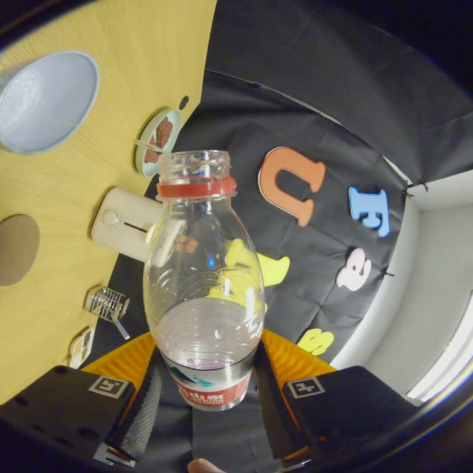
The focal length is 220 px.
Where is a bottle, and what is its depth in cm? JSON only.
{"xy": [203, 276], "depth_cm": 8.4}
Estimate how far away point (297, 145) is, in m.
0.819
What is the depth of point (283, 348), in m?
0.102
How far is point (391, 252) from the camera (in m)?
1.015
